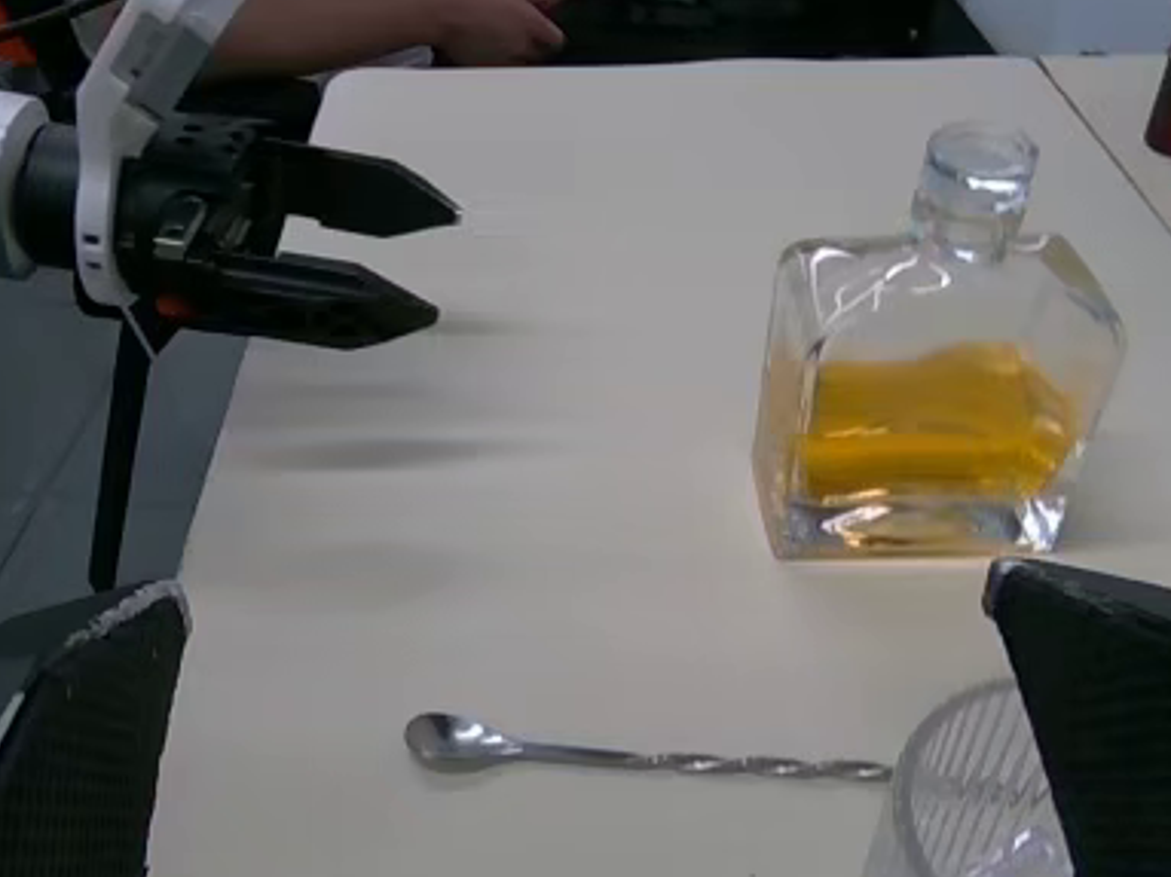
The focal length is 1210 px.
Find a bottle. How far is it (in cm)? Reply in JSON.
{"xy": [943, 362], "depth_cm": 34.5}
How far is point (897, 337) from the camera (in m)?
0.340
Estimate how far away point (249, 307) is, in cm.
37.1
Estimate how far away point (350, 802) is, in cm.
31.8
